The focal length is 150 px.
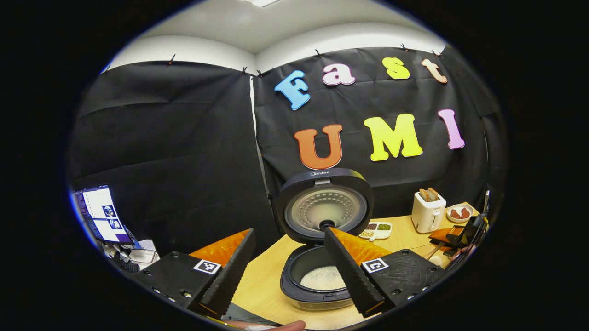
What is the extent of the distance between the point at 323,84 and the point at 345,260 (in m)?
1.055

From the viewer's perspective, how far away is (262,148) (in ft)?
3.458

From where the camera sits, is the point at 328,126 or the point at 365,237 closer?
the point at 365,237

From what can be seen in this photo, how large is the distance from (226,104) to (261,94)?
1.091 feet

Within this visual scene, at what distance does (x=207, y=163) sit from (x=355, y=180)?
2.543 ft

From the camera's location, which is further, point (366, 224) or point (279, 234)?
point (279, 234)

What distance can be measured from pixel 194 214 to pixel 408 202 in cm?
118.9

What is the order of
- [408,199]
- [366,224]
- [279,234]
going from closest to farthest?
[366,224] < [408,199] < [279,234]

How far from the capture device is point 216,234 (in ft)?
2.317

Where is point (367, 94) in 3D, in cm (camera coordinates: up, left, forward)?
(50.1, -46.0, 72.3)

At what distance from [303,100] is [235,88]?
0.524 metres

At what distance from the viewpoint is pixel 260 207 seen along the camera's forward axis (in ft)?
3.285

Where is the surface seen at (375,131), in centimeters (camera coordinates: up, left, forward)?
(22.7, -47.2, 72.1)

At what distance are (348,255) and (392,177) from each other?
776 millimetres

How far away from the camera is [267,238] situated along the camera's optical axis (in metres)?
1.005

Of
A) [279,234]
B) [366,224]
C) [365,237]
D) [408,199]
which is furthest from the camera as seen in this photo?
[279,234]

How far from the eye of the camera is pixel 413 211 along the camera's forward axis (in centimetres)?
47.4

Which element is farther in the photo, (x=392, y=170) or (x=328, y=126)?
(x=328, y=126)

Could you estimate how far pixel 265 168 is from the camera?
1053mm

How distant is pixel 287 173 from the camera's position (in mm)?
970

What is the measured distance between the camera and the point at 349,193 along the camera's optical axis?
274 millimetres

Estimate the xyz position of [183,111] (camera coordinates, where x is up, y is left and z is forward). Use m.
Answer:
(0.352, 0.620, 0.603)

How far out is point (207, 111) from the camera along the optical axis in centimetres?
73.2
